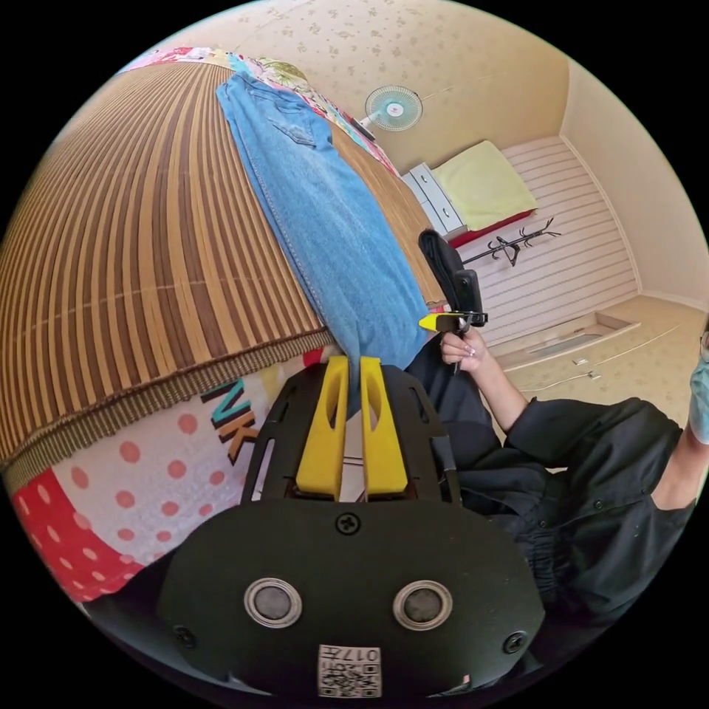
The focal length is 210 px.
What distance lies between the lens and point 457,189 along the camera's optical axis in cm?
180.5

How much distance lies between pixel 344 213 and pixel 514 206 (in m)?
2.761

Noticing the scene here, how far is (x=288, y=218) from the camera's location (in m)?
0.170

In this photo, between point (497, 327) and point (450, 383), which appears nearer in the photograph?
point (450, 383)

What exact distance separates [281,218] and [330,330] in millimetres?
119

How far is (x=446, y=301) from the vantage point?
2.567 feet

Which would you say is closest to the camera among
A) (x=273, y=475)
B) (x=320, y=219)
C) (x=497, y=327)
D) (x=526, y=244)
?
(x=273, y=475)

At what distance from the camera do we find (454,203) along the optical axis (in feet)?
6.221

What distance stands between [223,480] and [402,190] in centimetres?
142.8

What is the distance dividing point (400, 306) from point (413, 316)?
53 mm

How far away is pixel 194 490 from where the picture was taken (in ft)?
0.277

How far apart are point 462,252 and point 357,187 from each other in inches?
106.67

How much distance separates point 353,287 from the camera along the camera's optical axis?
0.225 m

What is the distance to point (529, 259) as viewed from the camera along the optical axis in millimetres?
1925

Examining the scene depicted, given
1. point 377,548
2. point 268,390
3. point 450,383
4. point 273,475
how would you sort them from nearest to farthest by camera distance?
1. point 377,548
2. point 273,475
3. point 268,390
4. point 450,383

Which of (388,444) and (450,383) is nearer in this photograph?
(388,444)

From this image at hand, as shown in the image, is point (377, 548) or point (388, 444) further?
point (388, 444)

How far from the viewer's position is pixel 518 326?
235.7 cm

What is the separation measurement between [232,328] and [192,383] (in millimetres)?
42

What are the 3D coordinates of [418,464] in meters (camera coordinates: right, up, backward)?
(0.022, -0.036, -0.067)

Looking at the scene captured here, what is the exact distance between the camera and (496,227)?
76.76 inches

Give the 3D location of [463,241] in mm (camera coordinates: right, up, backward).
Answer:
(1381, 1588, -2241)

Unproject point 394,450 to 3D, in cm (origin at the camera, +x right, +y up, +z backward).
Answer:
(1.4, -3.2, -7.3)
